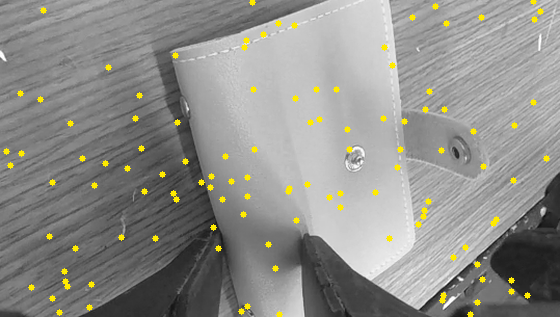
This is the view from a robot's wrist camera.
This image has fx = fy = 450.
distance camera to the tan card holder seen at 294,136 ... 0.137 metres
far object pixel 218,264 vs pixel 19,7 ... pixel 218,264
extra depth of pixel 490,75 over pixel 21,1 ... 0.118 metres
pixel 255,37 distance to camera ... 0.123 metres
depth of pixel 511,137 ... 0.249 metres
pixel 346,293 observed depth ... 0.091 metres
